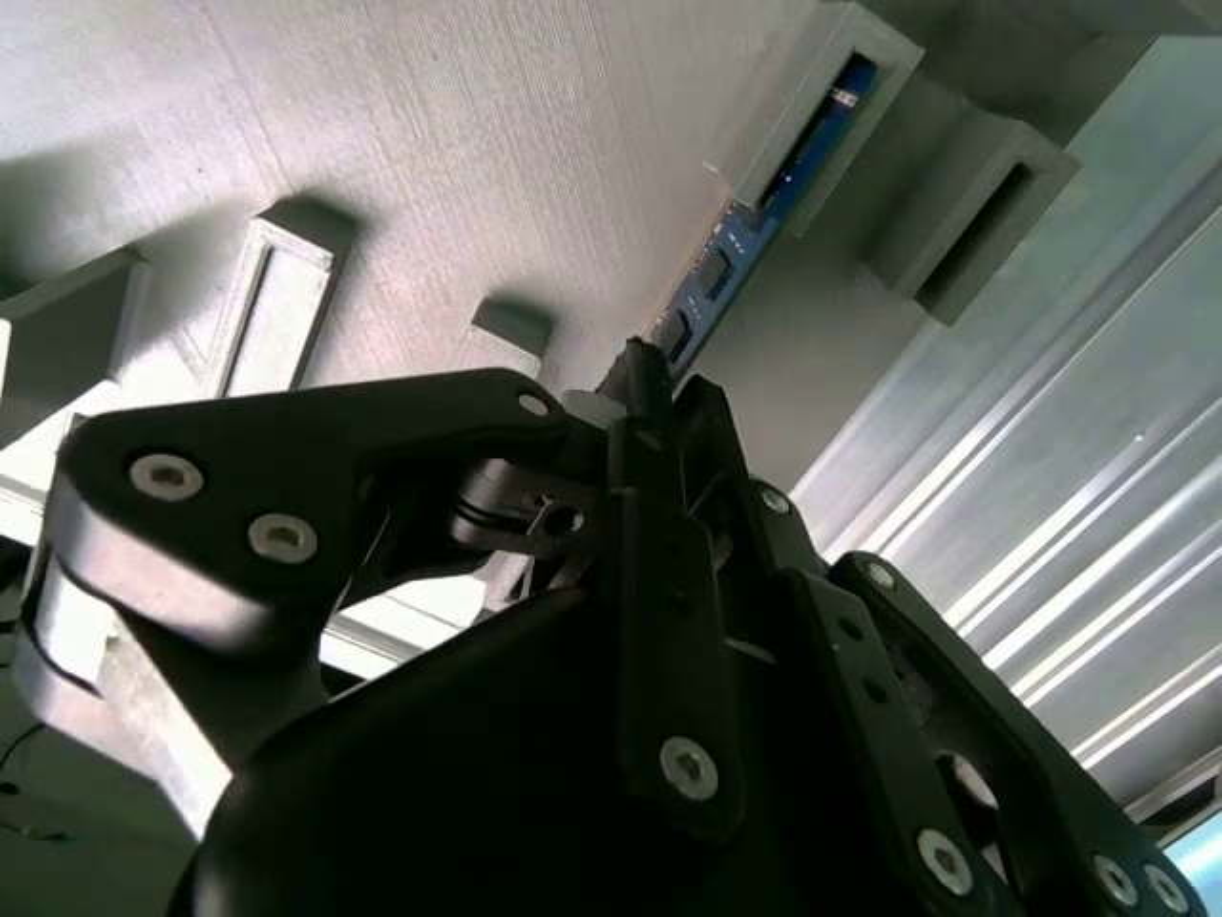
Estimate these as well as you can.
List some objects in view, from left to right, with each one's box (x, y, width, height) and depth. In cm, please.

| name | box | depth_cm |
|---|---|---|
| gray slotted block | [0, 250, 149, 197] | 14.9 |
| gray slotted block | [202, 201, 153, 196] | 15.3 |
| gray slotted block | [453, 298, 99, 80] | 16.3 |
| gray slotted block | [706, 4, 218, 233] | 12.8 |
| gray slotted block | [865, 109, 214, 216] | 13.2 |

